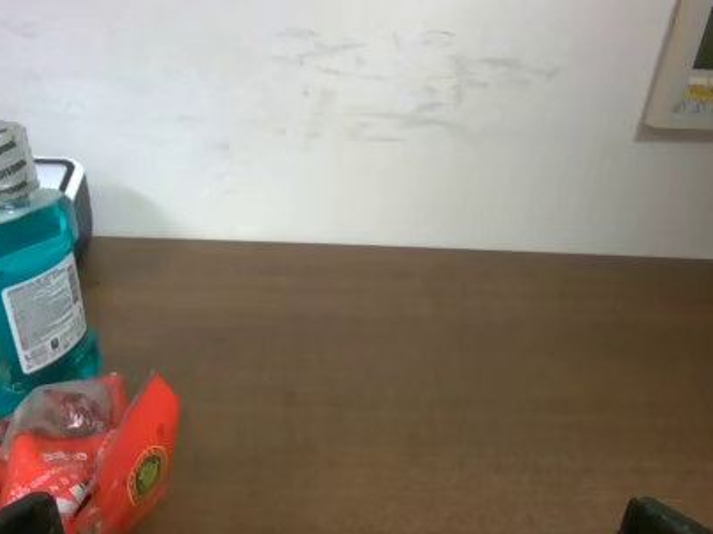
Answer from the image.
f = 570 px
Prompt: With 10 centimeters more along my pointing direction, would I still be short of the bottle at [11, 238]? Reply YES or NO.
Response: YES

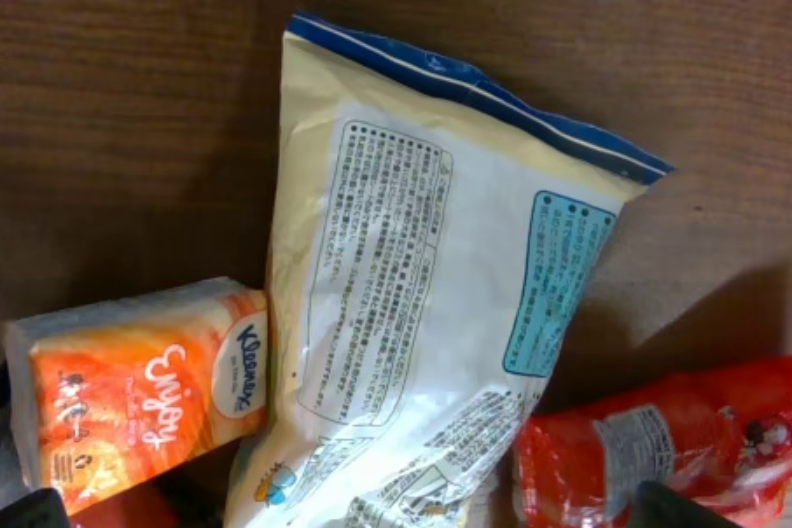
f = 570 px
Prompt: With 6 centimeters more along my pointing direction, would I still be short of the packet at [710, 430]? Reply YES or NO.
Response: YES

